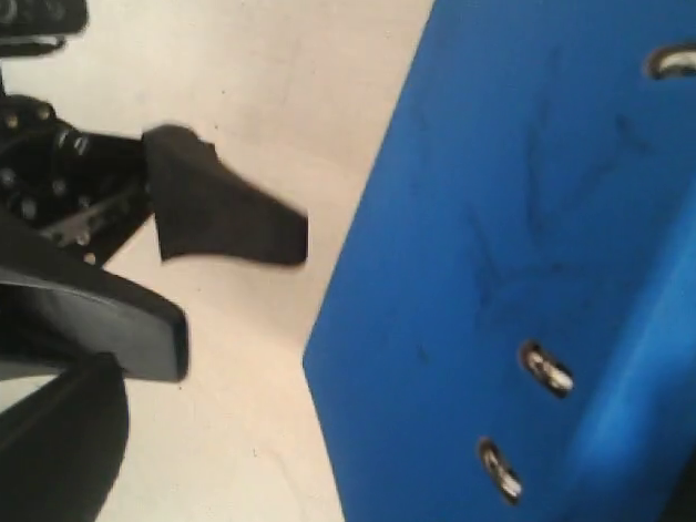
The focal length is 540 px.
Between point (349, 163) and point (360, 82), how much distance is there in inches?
1.41

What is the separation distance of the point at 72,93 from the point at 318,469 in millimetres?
334

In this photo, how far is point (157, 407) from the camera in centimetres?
31.2

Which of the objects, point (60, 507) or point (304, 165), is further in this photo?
point (304, 165)

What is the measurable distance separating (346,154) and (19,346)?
0.146m

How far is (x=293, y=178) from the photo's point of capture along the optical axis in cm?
25.8

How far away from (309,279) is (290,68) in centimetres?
10.5

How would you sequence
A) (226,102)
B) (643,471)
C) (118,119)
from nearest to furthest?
(643,471) → (226,102) → (118,119)

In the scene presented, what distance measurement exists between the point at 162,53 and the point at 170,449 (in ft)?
1.019

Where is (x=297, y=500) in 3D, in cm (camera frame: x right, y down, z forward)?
(-2.2, 10.3, 24.1)

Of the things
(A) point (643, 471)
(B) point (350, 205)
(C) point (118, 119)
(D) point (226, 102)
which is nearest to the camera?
(A) point (643, 471)

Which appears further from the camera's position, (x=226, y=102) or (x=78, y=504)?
(x=226, y=102)

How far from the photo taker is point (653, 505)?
0.200 ft

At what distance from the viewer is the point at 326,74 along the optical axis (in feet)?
0.817

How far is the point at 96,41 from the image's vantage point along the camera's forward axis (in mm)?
388

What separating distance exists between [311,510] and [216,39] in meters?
0.244

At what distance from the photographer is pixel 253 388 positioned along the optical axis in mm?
106

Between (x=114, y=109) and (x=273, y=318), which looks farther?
(x=114, y=109)

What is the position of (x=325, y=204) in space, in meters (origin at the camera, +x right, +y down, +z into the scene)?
(-0.010, -0.025, 0.244)

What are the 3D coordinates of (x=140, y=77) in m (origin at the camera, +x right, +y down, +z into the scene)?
(-0.133, -0.118, 0.348)

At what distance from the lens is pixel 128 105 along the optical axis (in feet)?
1.166

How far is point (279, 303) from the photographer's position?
0.257m

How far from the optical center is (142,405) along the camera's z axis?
32.3cm
